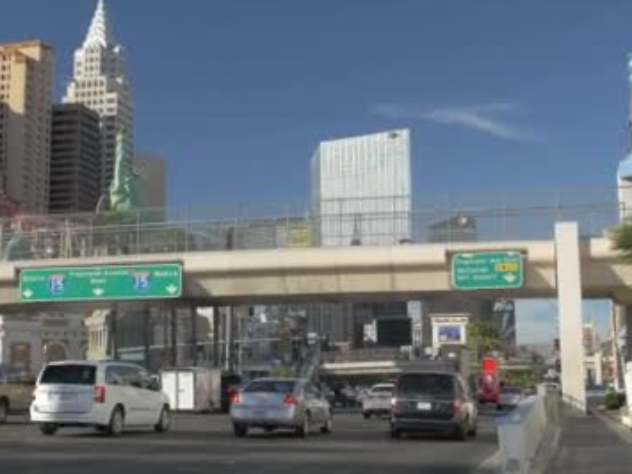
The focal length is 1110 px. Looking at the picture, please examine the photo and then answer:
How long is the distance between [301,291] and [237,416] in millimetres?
19928

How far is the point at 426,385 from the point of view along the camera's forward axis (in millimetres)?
25570

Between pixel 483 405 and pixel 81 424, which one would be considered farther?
pixel 483 405

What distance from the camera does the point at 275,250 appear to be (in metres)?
45.1

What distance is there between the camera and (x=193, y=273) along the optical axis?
46.6 metres

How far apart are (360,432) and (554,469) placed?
43.2 feet

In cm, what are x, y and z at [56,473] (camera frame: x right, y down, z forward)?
(-362, 328, 1535)

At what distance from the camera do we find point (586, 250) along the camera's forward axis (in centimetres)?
4327

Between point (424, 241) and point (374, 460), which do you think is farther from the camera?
point (424, 241)

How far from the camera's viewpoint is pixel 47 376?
24.5 m

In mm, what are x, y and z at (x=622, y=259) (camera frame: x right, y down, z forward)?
(6231, 452, 22815)

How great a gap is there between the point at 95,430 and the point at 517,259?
21427 mm

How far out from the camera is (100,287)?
1860 inches

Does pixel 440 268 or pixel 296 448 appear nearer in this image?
pixel 296 448

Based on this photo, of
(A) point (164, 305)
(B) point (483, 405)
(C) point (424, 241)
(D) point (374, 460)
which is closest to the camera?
(D) point (374, 460)

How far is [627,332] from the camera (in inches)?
2083

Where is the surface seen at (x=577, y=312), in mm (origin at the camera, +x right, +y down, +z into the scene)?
(10141, 2932, 43418)

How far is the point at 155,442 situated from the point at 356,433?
292 inches

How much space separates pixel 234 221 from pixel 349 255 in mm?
5360

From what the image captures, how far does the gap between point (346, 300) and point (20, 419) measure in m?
15.9

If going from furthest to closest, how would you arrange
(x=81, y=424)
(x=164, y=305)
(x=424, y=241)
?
(x=164, y=305)
(x=424, y=241)
(x=81, y=424)

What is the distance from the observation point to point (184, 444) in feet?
73.4

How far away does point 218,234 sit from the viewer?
4661cm
